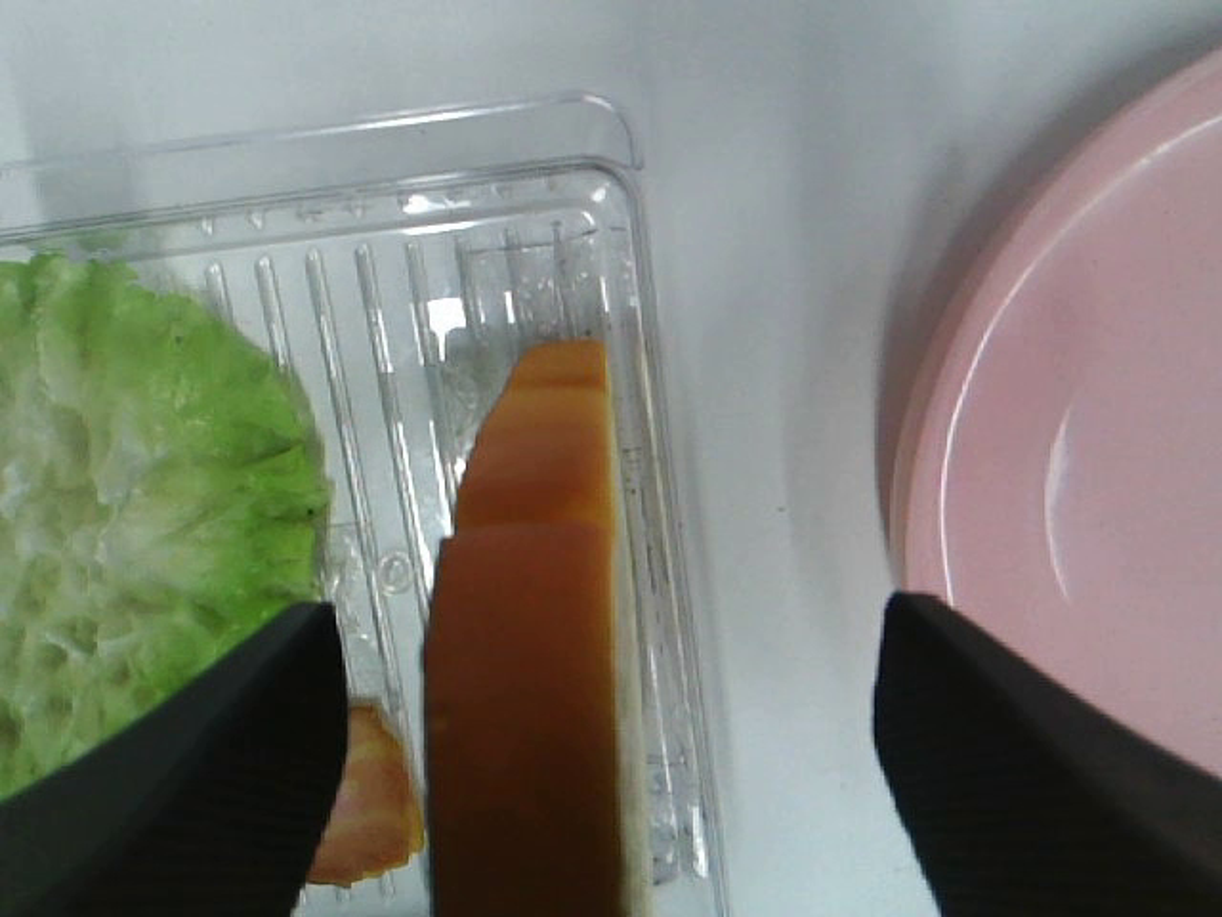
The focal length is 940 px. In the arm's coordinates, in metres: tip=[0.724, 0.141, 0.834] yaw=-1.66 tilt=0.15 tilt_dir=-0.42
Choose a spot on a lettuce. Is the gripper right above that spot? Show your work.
Lettuce: at (163, 482)
Going straight down, the gripper lands at: (607, 664)
Error right in the picture ≈ -0.091 m
Error up in the picture ≈ -0.005 m, after correcting for the viewing angle (in raw pixels, the point is above the landing spot)
Picture right, in the arm's axes = (cos(yaw), sin(yaw)) = (cos(-1.66), sin(-1.66)) = (-0.089, -0.996)
Picture up, in the arm's axes = (-sin(yaw), cos(yaw)) = (0.996, -0.089)
Move = error right × picture right + error up × picture up = -0.091 × (-0.089, -0.996) + (-0.005) × (0.996, -0.089) = (0.003, 0.091) m
New position = tip + move = (0.724, 0.141) + (0.003, 0.091) = (0.727, 0.232) m
Distance to move = √(0.003² + 0.091²) = 0.091 m
Lined up (within 0.02 m)? 0.091 ≥ 0.02, so no
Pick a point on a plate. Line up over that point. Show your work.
Plate: at (1058, 501)
Going straight down, the gripper lands at: (607, 664)
Error right in the picture ≈ 0.112 m
Error up in the picture ≈ -0.008 m, after correcting for the viewing angle (in raw pixels, the point is above the landing spot)
Picture right, in the arm's axes = (cos(yaw), sin(yaw)) = (cos(-1.66), sin(-1.66)) = (-0.089, -0.996)
Picture up, in the arm's axes = (-sin(yaw), cos(yaw)) = (0.996, -0.089)
Move = error right × picture right + error up × picture up = 0.112 × (-0.089, -0.996) + (-0.008) × (0.996, -0.089) = (-0.018, -0.111) m
New position = tip + move = (0.724, 0.141) + (-0.018, -0.111) = (0.706, 0.030) m
Distance to move = √((-0.018)² + (-0.111)²) = 0.112 m
Lined up before moving (within 0.02 m)? 0.112 ≥ 0.02, so no
